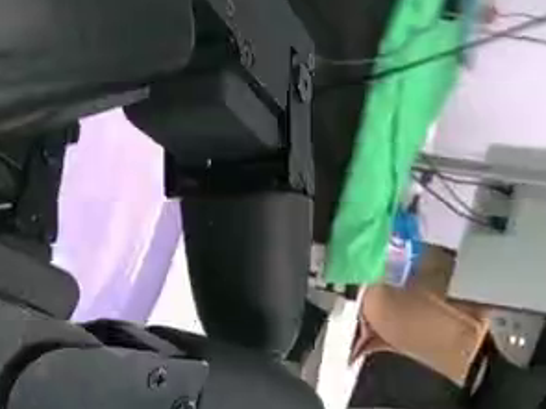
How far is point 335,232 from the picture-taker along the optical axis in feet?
3.30

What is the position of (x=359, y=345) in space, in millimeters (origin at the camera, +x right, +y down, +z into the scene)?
(164, 271, 1399)

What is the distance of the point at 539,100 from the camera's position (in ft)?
7.45

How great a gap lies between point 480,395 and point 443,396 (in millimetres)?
96

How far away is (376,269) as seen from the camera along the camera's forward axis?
42.14 inches

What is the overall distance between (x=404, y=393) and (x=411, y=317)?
25.44 inches

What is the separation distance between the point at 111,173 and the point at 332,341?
33.80 inches

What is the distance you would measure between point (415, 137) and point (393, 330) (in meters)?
0.40

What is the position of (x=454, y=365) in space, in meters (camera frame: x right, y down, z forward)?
(0.337, 0.303, 1.377)

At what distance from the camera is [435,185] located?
1.64 metres

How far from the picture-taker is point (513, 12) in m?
2.14

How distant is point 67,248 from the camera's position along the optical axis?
1.270ft

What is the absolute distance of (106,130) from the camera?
398mm

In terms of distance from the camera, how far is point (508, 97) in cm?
229.2

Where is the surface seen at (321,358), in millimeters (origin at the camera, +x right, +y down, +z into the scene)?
(78, 256, 1205)

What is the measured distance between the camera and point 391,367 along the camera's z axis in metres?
1.91

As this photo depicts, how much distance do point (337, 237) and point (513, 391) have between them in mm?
1136
